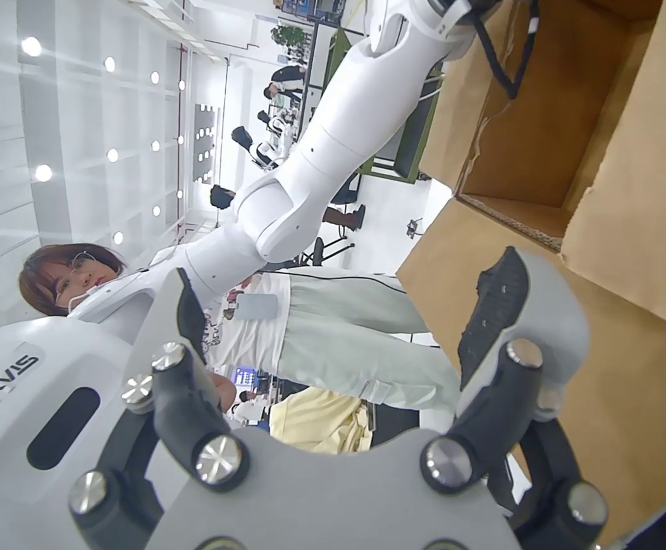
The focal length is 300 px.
| the white shell at (48, 362) observed depth | 0.25 metres |
| farther target (the surface at (370, 318), the surface at (532, 161)) | the surface at (370, 318) |
| dist the white shell at (48, 362) to the surface at (111, 353) | 0.05 metres |
| point-to-point distance the surface at (398, 384)–the surface at (66, 257) | 0.84 metres |
| measured depth of the surface at (398, 384) | 0.81 metres |
| nearer the camera, the surface at (283, 438) or the surface at (66, 257) | the surface at (66, 257) |
| the surface at (111, 353) observed depth | 0.30 metres |
